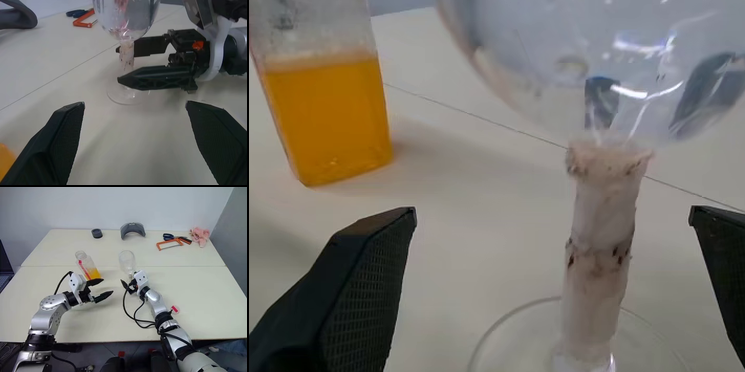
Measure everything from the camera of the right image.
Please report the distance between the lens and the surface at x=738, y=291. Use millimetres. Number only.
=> 78
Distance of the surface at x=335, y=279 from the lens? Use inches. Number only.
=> 2.5
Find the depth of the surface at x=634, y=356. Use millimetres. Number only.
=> 124
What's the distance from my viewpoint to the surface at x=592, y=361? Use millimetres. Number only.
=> 117
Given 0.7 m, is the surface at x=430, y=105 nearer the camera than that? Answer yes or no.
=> yes
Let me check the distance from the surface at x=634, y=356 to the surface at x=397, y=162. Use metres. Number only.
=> 0.179
